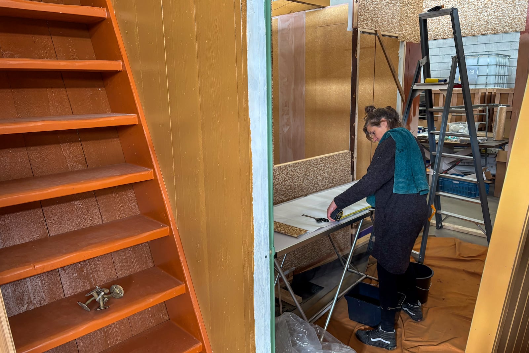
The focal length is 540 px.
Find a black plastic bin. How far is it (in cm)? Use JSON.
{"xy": [366, 304], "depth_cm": 364.6}
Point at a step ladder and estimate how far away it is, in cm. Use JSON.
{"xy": [443, 129], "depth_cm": 414.5}
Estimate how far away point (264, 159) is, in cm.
242.9
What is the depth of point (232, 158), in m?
2.438
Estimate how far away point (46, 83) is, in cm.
278.5
